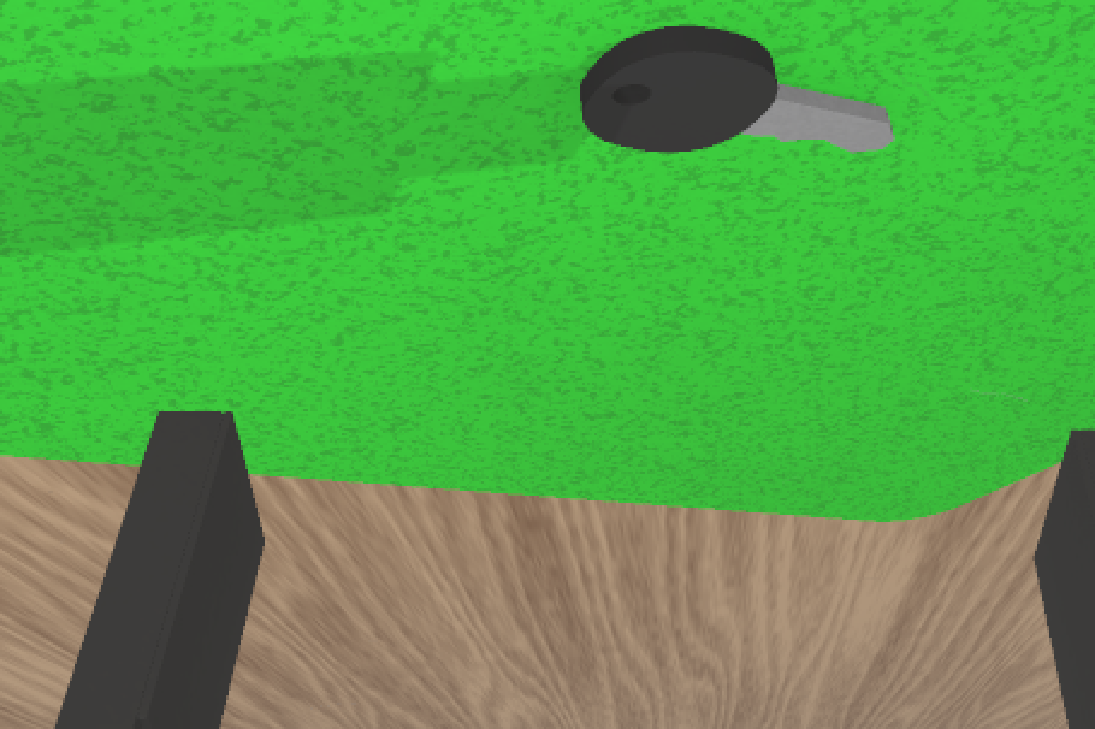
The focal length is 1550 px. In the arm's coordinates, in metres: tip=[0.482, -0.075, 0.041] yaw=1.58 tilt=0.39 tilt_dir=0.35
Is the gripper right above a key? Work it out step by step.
Key: at (713, 97)
Going straight down, the gripper lands at: (591, 5)
Offset right in the image ≈ 0.012 m
Offset up in the image ≈ -0.014 m
Image right, in the arm's axes = (cos(yaw), sin(yaw)) = (cos(1.58), sin(1.58)) = (-0.009, 1.000)
Image up, in the arm's axes = (-sin(yaw), cos(yaw)) = (-1.000, -0.009)
Move = offset right · image right + offset up · image up = 0.012 · (-0.009, 1.000) + (-0.014) · (-1.000, -0.009) = (0.014, 0.012) m
Goal = tip + move = (0.482, -0.075) + (0.014, 0.012) = (0.496, -0.063) m
Length of the move = √(0.014² + 0.012²) = 0.018 m
Lined up (within 0.02 m)? 0.018 < 0.02, so yes
